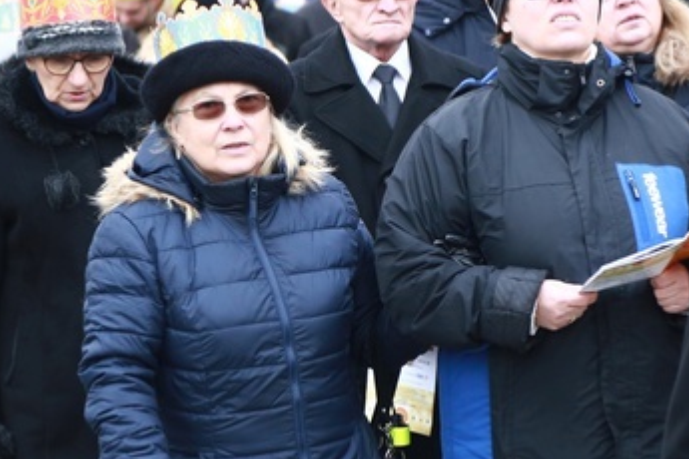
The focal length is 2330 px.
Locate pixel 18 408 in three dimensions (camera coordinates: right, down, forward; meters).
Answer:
(-0.93, 0.51, 6.70)

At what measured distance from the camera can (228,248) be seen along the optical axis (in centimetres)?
540

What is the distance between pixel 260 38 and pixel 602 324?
3.73 feet

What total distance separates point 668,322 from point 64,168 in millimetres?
2142

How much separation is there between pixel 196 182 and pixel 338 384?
58 cm

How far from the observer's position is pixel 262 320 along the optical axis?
209 inches

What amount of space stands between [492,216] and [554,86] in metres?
0.34

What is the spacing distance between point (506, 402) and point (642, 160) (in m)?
0.65

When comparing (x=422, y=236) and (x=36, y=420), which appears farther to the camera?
(x=36, y=420)

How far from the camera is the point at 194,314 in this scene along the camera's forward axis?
531 centimetres

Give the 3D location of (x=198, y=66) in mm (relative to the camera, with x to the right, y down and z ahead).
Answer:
(-349, -389, 5571)

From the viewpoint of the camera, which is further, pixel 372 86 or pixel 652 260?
pixel 372 86

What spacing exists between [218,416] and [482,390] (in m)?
0.65

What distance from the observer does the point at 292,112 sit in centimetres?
700

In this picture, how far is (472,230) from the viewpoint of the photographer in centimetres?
559

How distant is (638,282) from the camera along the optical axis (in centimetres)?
539

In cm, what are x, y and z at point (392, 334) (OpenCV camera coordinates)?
(11, 25, 559)

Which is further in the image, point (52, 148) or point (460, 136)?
point (52, 148)

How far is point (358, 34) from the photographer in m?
7.10

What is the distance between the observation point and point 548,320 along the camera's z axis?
17.3ft

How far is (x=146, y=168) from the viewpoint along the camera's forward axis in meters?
5.54
